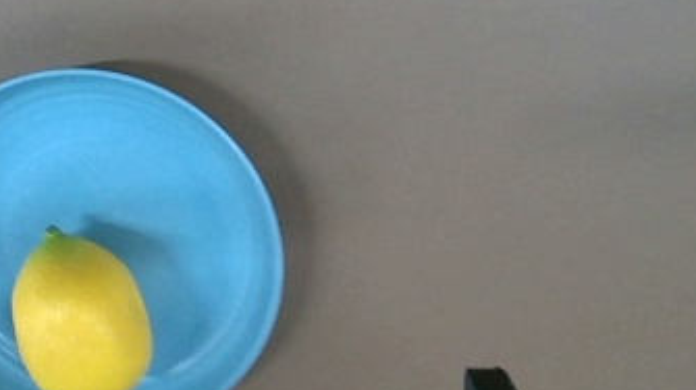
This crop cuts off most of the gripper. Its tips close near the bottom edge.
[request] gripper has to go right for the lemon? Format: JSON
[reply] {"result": false}
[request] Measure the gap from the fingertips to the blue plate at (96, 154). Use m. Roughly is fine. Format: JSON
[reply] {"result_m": 0.27}
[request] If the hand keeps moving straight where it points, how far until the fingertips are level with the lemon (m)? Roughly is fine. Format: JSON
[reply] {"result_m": 0.21}
